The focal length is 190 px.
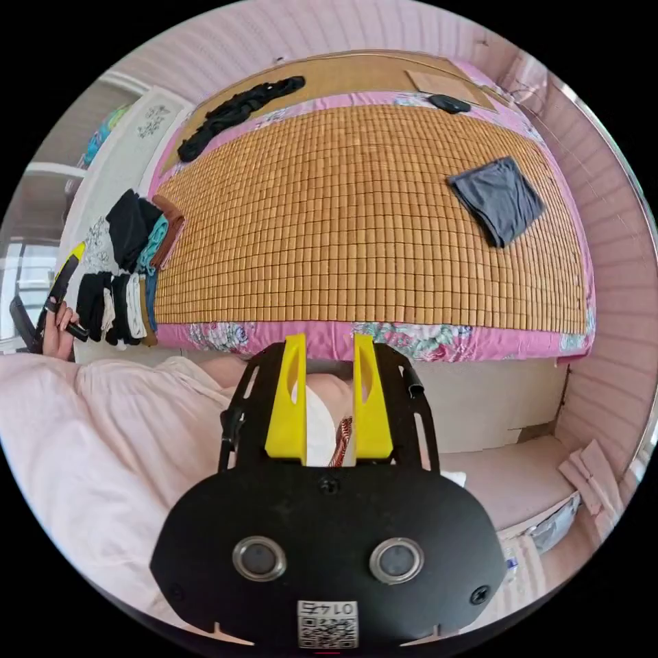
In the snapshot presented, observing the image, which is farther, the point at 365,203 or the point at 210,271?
the point at 210,271

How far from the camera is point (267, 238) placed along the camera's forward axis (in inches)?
20.34

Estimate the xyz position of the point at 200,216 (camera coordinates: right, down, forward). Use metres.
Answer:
(-0.519, -0.473, 0.580)

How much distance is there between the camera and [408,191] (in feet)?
1.349

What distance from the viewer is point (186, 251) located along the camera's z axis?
61.0 cm

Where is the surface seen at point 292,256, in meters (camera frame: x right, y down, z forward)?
(-0.105, -0.218, 0.502)

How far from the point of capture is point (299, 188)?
48.3cm

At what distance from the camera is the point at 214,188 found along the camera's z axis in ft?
1.828

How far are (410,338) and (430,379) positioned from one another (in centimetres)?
63.5

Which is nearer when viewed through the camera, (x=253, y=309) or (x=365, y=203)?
(x=365, y=203)

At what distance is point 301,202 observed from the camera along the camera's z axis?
1.599 ft

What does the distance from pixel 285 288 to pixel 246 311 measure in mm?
149

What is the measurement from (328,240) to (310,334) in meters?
0.258

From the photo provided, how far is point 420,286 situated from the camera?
1.411 ft

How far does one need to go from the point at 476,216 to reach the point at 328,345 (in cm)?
53.9

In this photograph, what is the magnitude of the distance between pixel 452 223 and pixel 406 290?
8.85 inches

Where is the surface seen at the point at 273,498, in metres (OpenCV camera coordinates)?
(-0.016, 0.045, 0.040)

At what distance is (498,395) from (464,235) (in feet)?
3.270

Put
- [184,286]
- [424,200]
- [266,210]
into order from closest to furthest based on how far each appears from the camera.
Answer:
[424,200]
[266,210]
[184,286]

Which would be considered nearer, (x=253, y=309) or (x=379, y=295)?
(x=379, y=295)

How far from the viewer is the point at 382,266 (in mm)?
446

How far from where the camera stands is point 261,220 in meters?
0.519

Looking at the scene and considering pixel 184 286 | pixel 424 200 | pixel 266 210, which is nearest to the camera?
pixel 424 200
